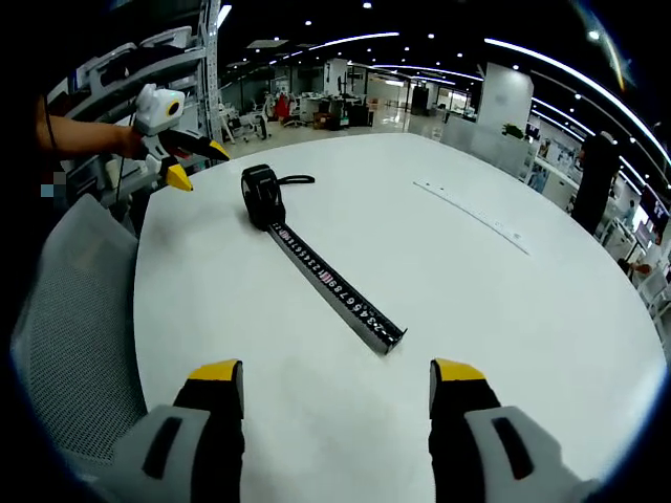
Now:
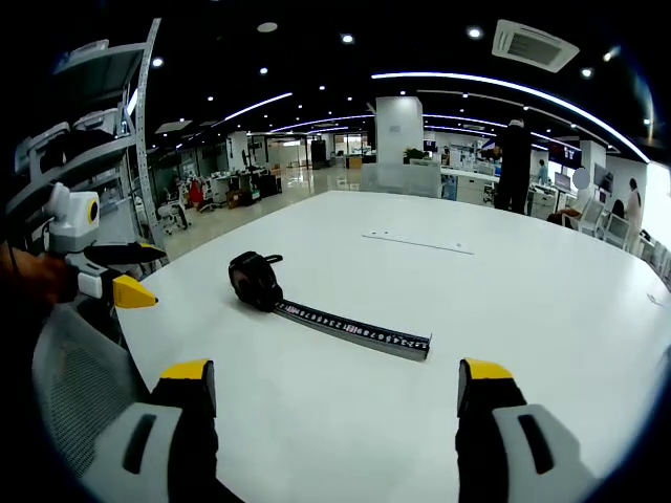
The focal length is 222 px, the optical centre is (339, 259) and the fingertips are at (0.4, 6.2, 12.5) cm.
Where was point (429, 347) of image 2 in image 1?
[397, 341]
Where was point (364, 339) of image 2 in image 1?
[331, 295]
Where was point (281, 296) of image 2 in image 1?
[283, 217]
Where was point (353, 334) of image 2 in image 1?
[324, 285]
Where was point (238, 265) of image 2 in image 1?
[246, 175]
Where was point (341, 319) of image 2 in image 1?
[322, 261]
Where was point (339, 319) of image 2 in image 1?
[320, 261]
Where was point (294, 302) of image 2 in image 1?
[290, 227]
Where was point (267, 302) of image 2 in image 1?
[263, 219]
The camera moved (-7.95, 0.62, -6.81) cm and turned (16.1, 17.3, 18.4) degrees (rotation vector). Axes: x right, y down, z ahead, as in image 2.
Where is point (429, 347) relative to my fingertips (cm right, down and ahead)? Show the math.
Same point in image 1: (397, 341)
Lens distortion: too large to triangulate
Depth by eye ≈ 23.3 cm
Right of the camera ≈ 10.6 cm
Down from the camera ≈ 10.5 cm
Offset = (right, down, depth) - fingertips = (10.6, 10.5, 23.3) - (0.4, 6.2, 12.5) = (10.2, 4.3, 10.8) cm
Between the fingers? no
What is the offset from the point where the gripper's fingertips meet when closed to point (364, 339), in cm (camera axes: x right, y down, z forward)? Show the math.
Same point in image 1: (331, 295)
Lens distortion: small
Corrected for the turn = (331, 295) rotated by (-16.1, -17.3, -18.4) degrees = (283, 380)
Disparity in x = 283 - 364 = -81 px
Pixels from centre = 283 - 339 = -56 px
Depth = (focal length * move right - pixels from centre * move ahead) / disparity = (222 * (-7.95) - (-56) * (-6.81)) / (-81) = (-1764.9 - 381.36) / (-81) = -2146.26 / (-81) = 26.5 cm
Right of the camera ≈ 3.1 cm
Down from the camera ≈ 10.0 cm
Offset = (right, down, depth) - fingertips = (3.1, 10.0, 26.5) - (0.4, 6.2, 12.5) = (2.7, 3.8, 14.0) cm
Between the fingers? no
